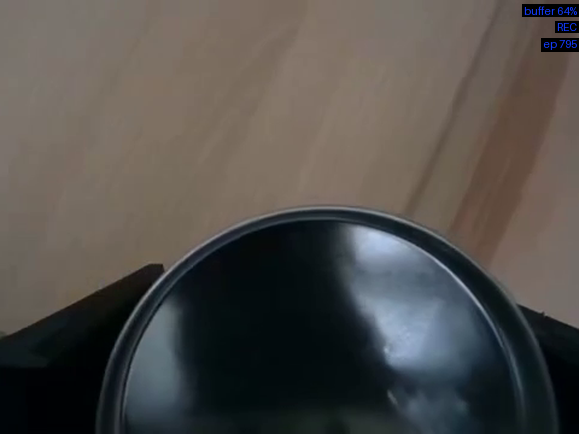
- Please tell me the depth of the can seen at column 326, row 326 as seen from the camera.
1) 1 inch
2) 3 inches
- 2)
